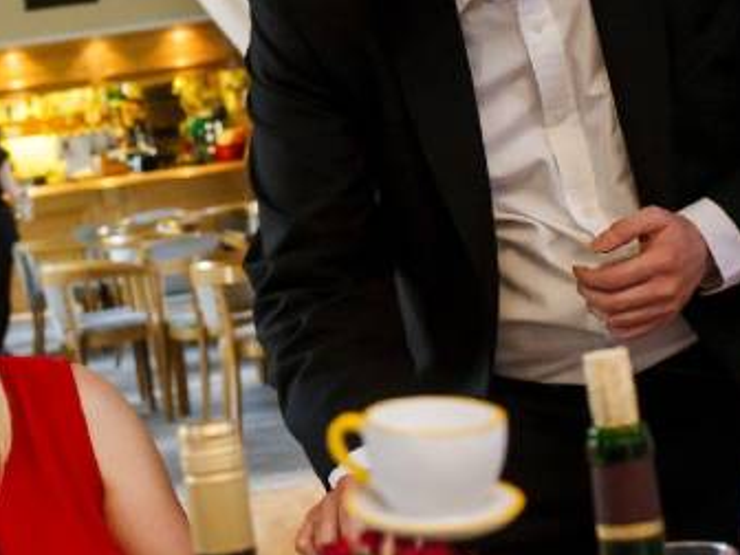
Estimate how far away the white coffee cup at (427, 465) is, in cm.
85.5
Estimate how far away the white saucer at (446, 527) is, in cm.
85.8
